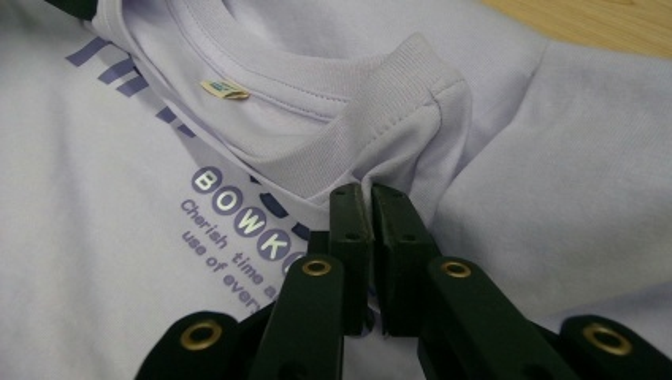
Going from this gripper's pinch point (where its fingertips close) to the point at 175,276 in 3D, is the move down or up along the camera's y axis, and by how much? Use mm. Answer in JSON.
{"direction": "down", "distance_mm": 22}

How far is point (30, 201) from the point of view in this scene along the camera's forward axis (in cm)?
13.2

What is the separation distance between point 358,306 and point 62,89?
179 millimetres

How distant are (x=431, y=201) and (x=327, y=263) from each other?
0.195ft

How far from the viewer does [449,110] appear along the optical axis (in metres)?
0.11

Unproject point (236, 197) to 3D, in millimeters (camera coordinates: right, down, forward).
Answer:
(-40, 2, 141)

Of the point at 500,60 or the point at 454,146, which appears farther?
the point at 500,60

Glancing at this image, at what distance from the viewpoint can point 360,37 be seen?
0.537 feet

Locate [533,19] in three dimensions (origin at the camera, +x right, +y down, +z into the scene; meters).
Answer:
(0.101, -0.087, 0.173)

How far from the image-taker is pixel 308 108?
0.15 m

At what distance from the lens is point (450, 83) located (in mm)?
105

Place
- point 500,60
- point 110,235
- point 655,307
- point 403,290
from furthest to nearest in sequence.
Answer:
point 500,60 → point 110,235 → point 655,307 → point 403,290

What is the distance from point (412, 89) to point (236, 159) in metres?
0.07

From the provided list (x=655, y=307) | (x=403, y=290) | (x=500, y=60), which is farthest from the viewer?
(x=500, y=60)

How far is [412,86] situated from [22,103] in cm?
17.8

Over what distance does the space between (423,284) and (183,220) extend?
10.0 cm

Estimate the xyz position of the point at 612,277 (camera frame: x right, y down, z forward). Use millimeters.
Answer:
(79, 25, 97)

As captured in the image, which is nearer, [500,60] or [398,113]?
[398,113]

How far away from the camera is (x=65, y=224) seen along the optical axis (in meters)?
0.13

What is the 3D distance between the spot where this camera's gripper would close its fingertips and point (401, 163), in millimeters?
22

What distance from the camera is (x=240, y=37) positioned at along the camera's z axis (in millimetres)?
167

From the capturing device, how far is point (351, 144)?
126 mm

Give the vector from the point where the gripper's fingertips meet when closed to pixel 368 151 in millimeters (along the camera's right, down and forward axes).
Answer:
(2, -22, 4)

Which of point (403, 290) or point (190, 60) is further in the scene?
point (190, 60)

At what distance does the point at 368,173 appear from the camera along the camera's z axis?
0.12 metres

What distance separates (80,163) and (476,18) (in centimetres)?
19.6

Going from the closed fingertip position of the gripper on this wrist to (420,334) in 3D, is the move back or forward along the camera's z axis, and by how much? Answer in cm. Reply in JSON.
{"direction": "back", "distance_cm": 3.5}
